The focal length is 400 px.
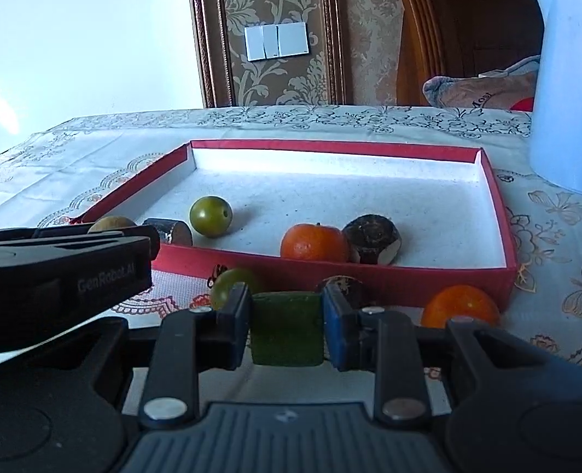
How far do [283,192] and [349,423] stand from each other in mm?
335

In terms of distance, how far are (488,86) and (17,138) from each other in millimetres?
1310

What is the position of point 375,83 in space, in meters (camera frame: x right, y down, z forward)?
(0.272, -0.482, 1.218)

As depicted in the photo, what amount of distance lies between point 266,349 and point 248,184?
0.955ft

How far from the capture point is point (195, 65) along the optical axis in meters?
0.94

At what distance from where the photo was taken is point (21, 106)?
0.84 meters

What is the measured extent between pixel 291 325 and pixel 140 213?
0.28 metres

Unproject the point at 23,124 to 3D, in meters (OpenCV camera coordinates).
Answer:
(-0.692, -0.271, 0.860)

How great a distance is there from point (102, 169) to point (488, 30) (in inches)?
53.33

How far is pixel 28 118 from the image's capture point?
86.0 cm

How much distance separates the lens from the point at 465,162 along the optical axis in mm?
358

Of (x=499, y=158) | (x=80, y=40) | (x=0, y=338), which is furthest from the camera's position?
(x=80, y=40)

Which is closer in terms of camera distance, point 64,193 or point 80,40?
point 64,193

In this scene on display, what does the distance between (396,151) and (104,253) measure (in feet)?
1.05

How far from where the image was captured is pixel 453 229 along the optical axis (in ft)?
1.00

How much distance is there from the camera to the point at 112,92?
921 mm

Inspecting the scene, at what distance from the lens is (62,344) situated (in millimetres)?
80

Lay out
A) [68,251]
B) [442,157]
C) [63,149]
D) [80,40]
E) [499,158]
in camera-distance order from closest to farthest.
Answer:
[68,251]
[442,157]
[499,158]
[63,149]
[80,40]

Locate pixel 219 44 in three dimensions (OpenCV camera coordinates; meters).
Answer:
(-0.178, -0.470, 0.915)

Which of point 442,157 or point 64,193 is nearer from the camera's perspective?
point 442,157

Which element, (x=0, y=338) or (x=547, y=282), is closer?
(x=0, y=338)

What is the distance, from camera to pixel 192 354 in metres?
0.08

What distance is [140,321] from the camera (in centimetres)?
24.9
